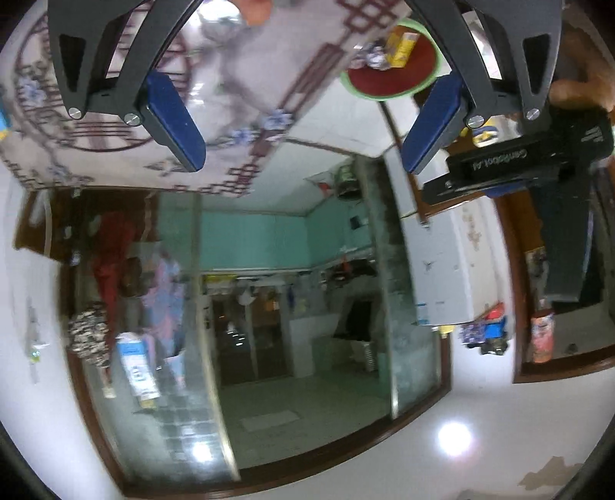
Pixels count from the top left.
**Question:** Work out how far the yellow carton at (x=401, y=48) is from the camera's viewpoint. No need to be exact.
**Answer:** about 0.4 m

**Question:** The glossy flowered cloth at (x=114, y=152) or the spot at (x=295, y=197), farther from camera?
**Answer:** the spot at (x=295, y=197)

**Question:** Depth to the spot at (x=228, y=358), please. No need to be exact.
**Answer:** about 2.7 m

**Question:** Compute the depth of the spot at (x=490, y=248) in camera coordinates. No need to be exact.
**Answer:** about 1.5 m

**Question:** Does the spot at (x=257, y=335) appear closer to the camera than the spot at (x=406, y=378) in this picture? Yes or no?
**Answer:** no

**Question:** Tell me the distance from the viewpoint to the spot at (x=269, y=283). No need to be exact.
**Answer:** about 3.2 m

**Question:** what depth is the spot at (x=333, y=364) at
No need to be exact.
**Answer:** about 2.9 m

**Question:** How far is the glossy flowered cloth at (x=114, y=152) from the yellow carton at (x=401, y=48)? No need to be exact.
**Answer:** about 0.7 m

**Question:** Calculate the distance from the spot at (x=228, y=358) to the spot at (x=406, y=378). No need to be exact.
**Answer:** about 2.2 m

